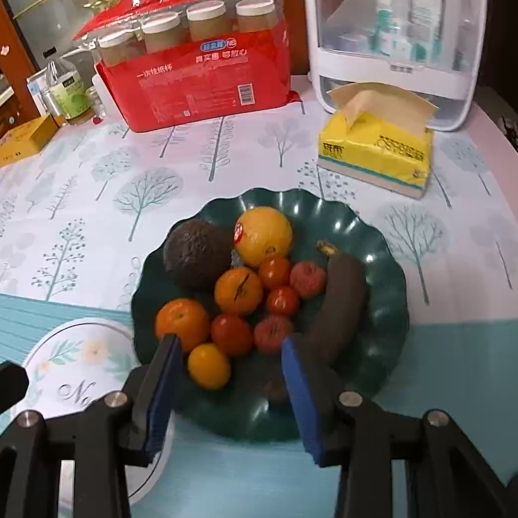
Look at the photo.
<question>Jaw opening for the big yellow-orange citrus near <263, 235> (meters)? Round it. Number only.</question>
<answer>0.05</answer>
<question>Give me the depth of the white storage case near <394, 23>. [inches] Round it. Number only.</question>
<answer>11</answer>
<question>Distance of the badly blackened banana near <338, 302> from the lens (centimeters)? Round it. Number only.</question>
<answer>22</answer>
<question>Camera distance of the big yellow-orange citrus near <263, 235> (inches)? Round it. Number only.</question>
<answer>10</answer>
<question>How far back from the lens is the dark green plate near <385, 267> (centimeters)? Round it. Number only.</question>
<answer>24</answer>
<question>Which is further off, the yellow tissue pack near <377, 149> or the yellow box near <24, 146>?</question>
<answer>yellow box</answer>
